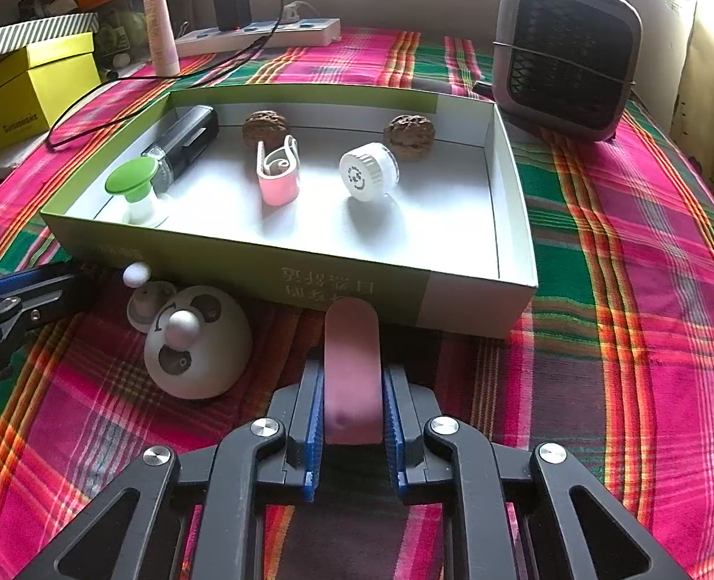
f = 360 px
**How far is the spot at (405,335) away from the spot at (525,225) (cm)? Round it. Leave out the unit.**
6

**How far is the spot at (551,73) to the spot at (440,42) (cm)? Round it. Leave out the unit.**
27

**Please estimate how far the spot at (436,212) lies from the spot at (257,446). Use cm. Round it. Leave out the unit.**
14

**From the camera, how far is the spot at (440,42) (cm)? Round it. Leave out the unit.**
39

